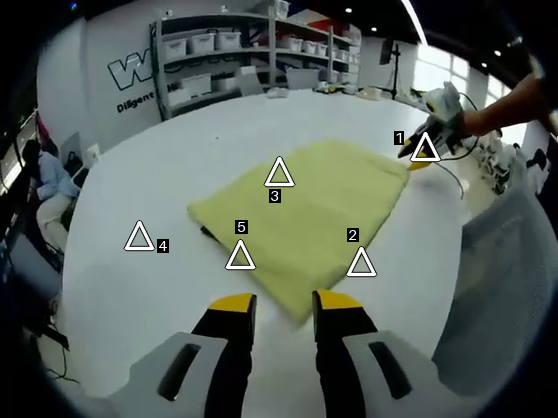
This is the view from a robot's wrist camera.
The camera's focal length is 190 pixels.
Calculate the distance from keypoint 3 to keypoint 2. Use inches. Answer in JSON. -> {"answer_in": 8.1}
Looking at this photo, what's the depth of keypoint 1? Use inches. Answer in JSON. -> {"answer_in": 10.5}
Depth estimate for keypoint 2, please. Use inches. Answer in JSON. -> {"answer_in": 7.5}
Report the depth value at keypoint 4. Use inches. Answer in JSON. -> {"answer_in": 8.5}
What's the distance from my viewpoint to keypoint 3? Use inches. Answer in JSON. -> {"answer_in": 12.6}
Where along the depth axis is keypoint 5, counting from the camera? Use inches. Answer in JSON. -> {"answer_in": 7.8}
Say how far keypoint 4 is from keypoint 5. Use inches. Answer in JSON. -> {"answer_in": 6.6}
